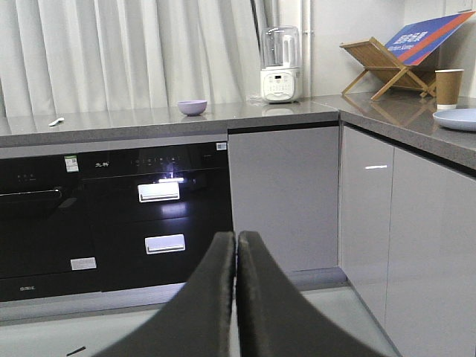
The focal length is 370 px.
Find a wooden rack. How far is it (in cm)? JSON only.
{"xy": [379, 67], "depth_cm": 177.9}
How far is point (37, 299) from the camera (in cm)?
161.1
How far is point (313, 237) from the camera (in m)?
1.646
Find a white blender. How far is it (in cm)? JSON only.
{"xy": [280, 66], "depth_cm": 181.4}
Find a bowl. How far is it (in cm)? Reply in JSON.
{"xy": [192, 108], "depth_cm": 156.4}
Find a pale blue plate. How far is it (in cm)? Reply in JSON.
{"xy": [457, 120], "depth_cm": 102.2}
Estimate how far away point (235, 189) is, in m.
1.547
